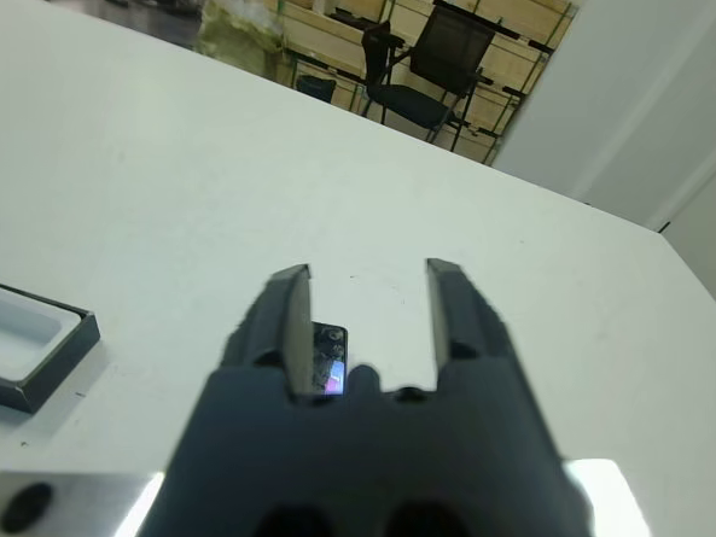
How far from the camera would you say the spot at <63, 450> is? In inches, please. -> 6.0 in
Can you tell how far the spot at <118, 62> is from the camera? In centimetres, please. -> 51.2 cm
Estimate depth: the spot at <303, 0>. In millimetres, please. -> 2452 mm
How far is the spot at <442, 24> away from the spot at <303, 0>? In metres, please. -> 0.973 m
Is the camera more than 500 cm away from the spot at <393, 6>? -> no
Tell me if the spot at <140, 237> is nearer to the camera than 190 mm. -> no
